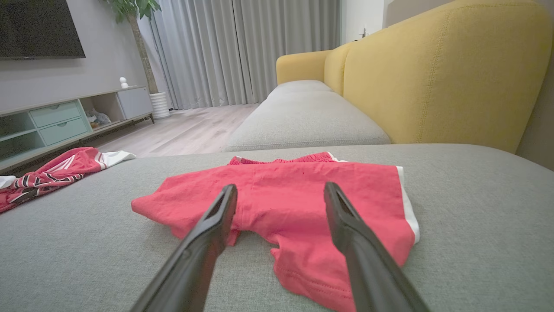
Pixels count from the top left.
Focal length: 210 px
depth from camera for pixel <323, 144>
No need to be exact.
0.7m
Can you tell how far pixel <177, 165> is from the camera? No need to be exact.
0.5m
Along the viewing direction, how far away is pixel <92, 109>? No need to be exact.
2.4m
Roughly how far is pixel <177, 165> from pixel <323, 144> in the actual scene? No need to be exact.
0.4m
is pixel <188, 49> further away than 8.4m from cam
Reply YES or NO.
NO
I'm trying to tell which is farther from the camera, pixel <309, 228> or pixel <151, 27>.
pixel <151, 27>
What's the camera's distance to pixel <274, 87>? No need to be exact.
3.7m
